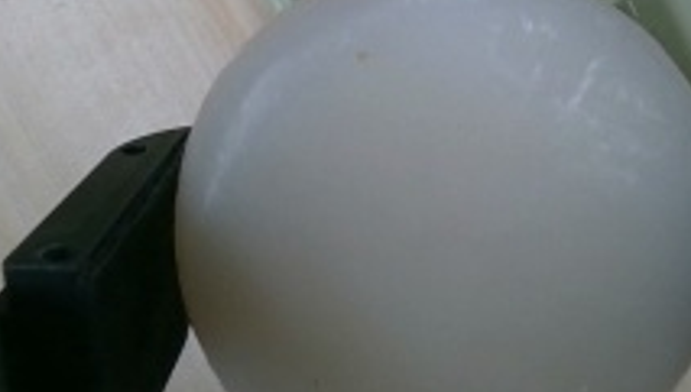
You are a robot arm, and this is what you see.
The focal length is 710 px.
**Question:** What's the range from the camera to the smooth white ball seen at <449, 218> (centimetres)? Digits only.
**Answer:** 7.5

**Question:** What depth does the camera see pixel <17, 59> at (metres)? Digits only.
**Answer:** 0.193

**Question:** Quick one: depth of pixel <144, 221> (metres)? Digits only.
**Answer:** 0.079

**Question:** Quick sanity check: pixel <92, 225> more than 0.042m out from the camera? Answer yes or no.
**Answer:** yes

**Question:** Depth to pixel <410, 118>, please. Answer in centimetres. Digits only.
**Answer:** 7.3

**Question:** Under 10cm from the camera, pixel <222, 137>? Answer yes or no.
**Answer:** yes

